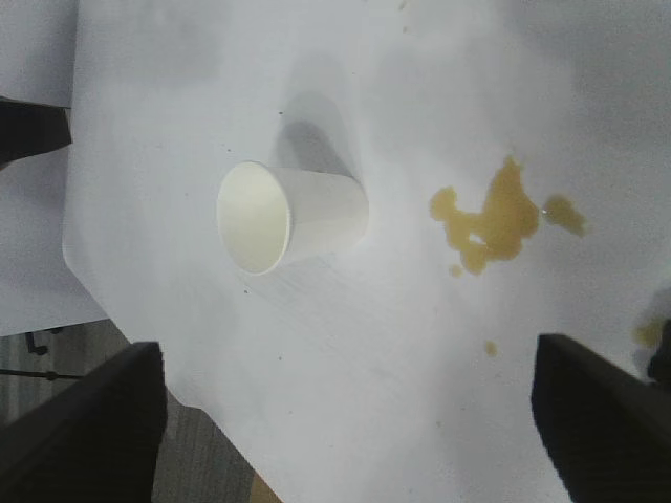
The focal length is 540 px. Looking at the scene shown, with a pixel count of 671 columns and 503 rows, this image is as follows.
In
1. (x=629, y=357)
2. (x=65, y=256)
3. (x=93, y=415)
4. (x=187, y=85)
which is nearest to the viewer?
(x=93, y=415)

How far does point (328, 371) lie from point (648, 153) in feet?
0.84

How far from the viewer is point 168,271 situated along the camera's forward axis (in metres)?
0.58

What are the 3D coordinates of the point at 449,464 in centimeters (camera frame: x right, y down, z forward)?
(6.7, 13.6, 32.8)

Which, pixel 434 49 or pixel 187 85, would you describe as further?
pixel 187 85

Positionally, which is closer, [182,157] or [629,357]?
[629,357]

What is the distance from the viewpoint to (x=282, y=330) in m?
0.44

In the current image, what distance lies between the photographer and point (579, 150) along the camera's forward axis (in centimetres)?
26.1

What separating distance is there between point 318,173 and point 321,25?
0.380 ft

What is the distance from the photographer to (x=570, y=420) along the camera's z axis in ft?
0.34

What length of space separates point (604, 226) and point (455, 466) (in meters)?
0.17

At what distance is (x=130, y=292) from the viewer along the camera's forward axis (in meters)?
0.66

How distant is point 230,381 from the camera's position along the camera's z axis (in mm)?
501

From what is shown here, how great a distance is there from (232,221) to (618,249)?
222 mm

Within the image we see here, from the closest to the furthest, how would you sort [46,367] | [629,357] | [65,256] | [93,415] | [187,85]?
[93,415]
[629,357]
[187,85]
[65,256]
[46,367]

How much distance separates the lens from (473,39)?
0.981ft

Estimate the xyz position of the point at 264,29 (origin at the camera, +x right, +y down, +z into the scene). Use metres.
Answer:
(-0.059, -0.168, 0.433)

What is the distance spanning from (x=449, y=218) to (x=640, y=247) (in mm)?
102

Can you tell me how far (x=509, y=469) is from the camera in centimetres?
30.0

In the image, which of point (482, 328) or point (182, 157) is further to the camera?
point (182, 157)

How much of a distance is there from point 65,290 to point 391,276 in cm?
76.4

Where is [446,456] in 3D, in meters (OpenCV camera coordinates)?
(0.065, 0.132, 0.329)

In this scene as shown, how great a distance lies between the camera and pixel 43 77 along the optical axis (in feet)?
2.48
